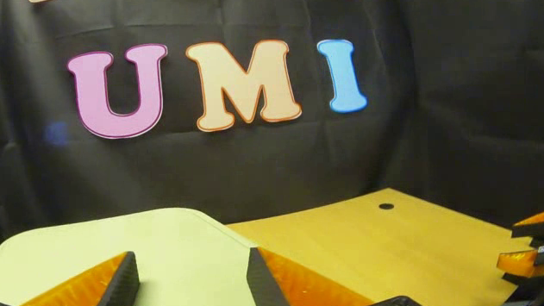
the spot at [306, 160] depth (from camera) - 0.855 metres
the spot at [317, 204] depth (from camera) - 0.891 metres
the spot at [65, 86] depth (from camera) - 0.549 metres
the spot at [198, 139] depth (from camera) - 0.715 metres
